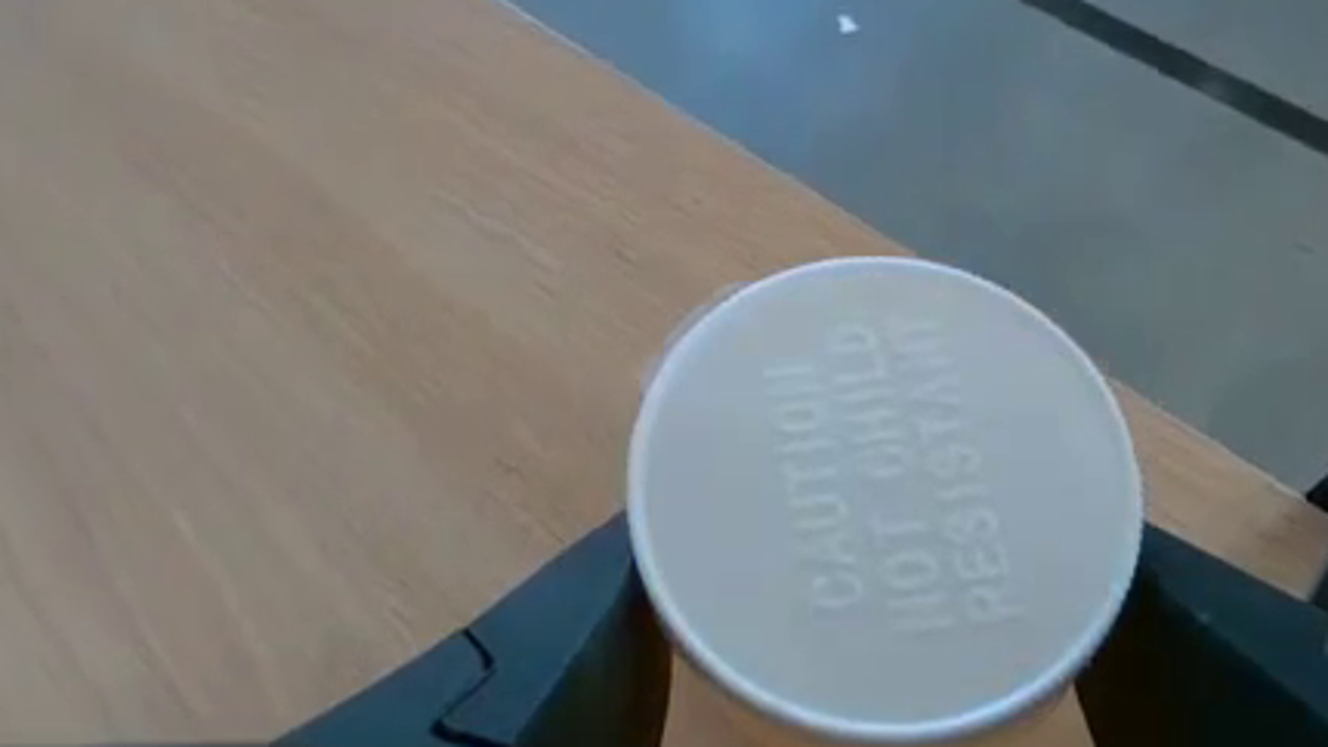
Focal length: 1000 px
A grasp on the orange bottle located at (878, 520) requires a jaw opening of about 4.3 centimeters.
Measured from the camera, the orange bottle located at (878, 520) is 8.1 centimeters away.
